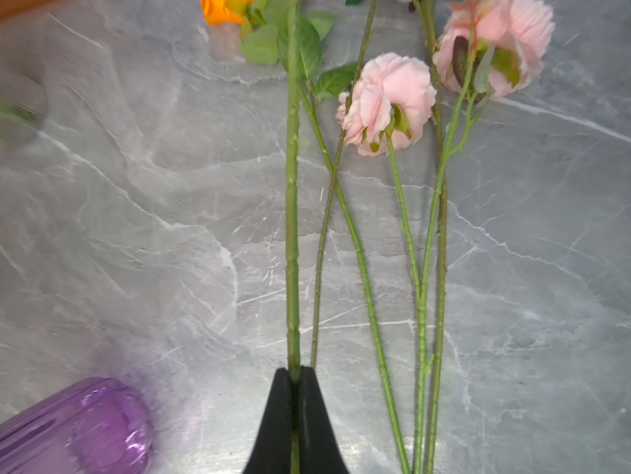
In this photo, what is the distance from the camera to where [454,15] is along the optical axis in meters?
0.211

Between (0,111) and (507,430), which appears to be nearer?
(507,430)

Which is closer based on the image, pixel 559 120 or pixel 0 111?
pixel 559 120

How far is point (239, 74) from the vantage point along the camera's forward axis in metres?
0.268

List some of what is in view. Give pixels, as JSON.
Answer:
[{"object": "thickest stem", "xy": [292, 205]}]

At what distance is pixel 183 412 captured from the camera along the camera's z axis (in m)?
0.234

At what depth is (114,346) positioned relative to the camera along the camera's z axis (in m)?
0.248

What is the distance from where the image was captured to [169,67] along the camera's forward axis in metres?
0.279

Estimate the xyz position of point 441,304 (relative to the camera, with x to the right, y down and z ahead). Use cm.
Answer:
(9.8, 5.0, 22.0)

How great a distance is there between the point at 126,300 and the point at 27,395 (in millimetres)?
139

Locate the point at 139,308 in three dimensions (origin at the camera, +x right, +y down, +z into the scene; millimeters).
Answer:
(-173, 65, 249)

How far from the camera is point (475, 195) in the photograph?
231 mm

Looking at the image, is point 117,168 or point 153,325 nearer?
point 153,325

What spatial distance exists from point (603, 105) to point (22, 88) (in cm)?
56.9

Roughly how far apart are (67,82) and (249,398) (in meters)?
0.395

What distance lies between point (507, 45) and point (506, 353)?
209 millimetres

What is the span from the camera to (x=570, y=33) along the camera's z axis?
238 millimetres

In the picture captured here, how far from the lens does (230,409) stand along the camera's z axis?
230mm
